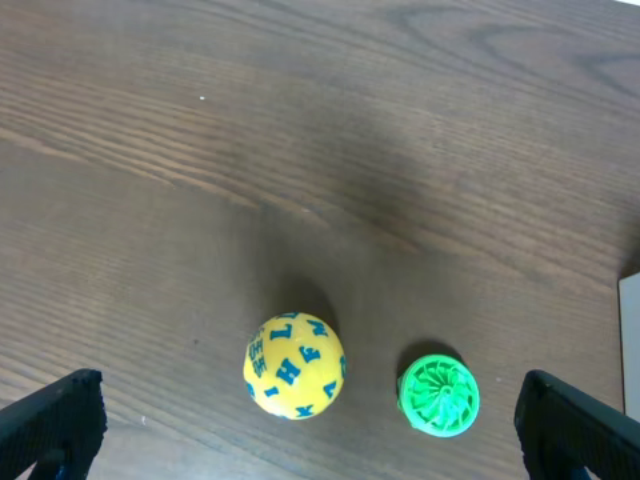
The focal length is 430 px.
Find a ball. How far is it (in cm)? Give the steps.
Position in the image: (294, 371)
Opposite edges: (278, 415), (311, 316)
Apparent span = √((311 − 278)² + (415 − 316)²) = 104 px
Actual span ≈ 6.3 cm
Distance from the camera = focal length × actual span / apparent span = 430 × 6.3 / 104 = 26.0 cm
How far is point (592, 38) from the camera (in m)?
0.442
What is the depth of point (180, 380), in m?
0.307
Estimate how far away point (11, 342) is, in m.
0.312
